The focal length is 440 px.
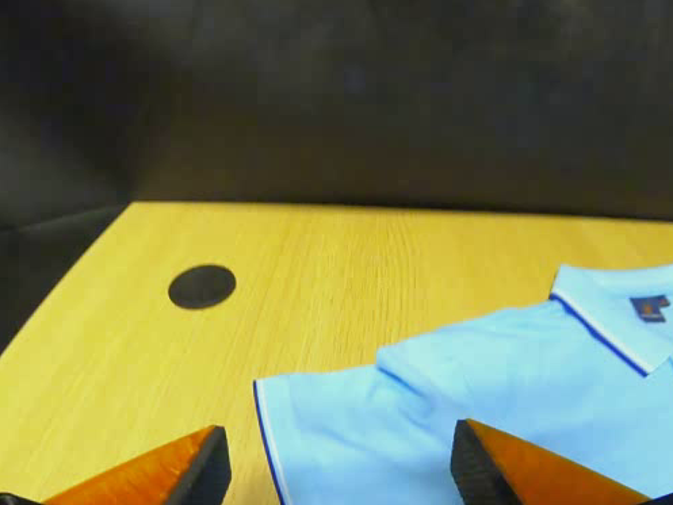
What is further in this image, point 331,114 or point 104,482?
point 331,114

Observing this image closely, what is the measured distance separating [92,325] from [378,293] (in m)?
0.200

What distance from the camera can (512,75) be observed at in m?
0.287

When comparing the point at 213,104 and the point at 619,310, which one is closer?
the point at 619,310

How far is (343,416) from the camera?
205 millimetres

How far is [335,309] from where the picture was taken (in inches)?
10.76

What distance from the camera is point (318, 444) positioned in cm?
19.0

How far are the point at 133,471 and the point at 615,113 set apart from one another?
1.336 feet

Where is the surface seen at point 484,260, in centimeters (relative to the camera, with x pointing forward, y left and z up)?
(31.3, -11.1, -0.7)

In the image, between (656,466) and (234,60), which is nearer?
(656,466)

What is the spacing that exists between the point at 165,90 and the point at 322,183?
0.531 feet

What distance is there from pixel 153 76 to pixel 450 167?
0.851 ft

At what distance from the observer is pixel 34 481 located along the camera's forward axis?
15.6cm

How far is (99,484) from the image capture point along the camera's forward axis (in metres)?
0.090

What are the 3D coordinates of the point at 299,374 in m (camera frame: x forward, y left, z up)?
(0.229, 0.020, -0.076)

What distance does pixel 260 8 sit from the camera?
25.9 cm

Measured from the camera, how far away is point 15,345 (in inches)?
9.41

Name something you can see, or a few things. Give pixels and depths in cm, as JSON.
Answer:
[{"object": "shirt", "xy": [561, 408], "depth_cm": 18.8}]
